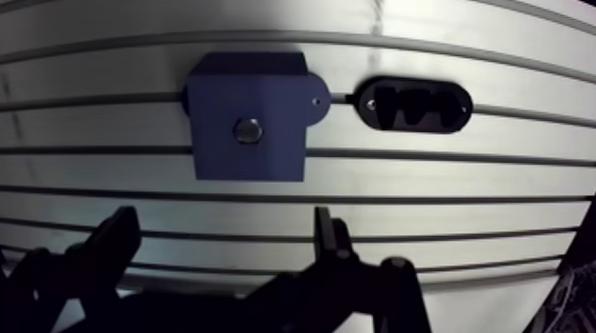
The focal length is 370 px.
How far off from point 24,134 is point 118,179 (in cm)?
11.8

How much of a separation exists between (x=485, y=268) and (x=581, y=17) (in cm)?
31.5

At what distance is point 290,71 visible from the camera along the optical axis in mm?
221

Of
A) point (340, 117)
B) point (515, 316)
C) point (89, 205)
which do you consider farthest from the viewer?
point (515, 316)

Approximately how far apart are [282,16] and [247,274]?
27.3cm

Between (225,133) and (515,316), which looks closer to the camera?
(225,133)

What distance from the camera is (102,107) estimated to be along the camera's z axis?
288 millimetres

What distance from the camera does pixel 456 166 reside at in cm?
32.8

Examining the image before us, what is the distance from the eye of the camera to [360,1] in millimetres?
252

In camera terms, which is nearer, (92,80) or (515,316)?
(92,80)

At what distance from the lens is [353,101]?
296 mm

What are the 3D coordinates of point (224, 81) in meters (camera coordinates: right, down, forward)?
(-0.044, -0.051, 0.212)

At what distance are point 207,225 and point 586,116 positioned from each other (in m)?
0.422

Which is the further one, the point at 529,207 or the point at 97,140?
the point at 529,207

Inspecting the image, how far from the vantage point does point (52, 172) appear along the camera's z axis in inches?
12.54

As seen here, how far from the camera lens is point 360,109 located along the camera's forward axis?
0.943ft

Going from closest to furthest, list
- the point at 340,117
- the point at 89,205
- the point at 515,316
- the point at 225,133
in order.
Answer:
the point at 225,133
the point at 340,117
the point at 89,205
the point at 515,316

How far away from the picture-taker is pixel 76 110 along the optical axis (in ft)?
0.943

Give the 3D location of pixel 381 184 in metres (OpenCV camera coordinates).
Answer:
(0.077, 0.016, 0.334)

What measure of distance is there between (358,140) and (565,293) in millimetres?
432

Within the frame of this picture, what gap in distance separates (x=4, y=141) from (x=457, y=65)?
45.2 centimetres

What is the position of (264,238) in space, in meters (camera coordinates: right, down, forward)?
(-0.034, 0.073, 0.368)

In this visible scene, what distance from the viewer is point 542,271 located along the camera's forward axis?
41.7 cm
